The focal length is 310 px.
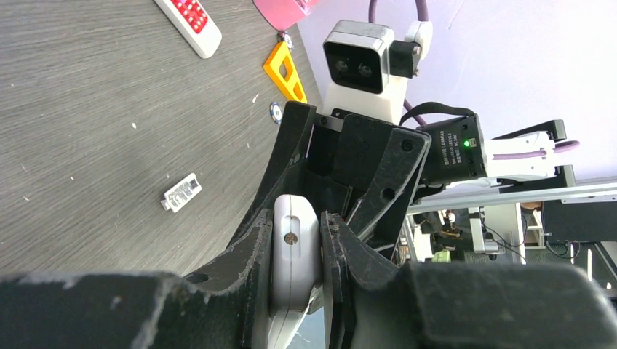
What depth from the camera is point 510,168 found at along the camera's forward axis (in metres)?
0.389

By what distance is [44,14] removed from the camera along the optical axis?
0.848ft

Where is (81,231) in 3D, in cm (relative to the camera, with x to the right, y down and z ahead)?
(-19.0, 4.7, 25.9)

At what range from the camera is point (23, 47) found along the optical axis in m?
0.242

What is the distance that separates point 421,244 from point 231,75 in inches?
52.68

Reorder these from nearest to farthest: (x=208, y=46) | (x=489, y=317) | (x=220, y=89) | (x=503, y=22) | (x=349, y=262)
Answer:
1. (x=489, y=317)
2. (x=349, y=262)
3. (x=208, y=46)
4. (x=220, y=89)
5. (x=503, y=22)

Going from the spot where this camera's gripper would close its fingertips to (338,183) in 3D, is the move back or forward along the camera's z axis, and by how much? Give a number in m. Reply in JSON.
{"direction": "forward", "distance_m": 0.080}

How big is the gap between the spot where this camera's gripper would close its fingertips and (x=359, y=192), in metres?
0.085

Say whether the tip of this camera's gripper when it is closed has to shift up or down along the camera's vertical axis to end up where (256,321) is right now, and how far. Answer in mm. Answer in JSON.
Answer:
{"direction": "down", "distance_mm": 18}

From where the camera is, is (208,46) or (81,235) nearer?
(81,235)

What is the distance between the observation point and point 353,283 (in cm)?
6.5

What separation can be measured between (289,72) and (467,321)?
0.631 metres

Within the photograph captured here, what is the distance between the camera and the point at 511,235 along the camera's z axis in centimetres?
91.5

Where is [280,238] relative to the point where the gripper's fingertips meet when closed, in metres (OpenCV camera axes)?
(-0.008, 0.006, -0.030)

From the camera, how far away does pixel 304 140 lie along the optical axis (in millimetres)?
224

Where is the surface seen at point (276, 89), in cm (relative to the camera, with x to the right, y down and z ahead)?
(-6.0, -16.0, 58.3)

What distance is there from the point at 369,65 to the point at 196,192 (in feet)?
0.858

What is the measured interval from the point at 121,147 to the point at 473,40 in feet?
2.256

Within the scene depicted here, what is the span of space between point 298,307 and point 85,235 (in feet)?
0.780

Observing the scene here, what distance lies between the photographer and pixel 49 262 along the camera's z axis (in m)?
0.237

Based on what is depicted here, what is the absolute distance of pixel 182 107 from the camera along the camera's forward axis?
1.232ft

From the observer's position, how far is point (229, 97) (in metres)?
0.458

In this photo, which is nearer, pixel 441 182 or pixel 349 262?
pixel 349 262

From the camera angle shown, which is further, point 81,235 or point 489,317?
point 81,235

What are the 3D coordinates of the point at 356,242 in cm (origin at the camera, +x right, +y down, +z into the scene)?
(1.5, 2.1, 10.0)

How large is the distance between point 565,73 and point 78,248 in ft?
2.793

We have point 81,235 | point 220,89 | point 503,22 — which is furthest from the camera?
point 503,22
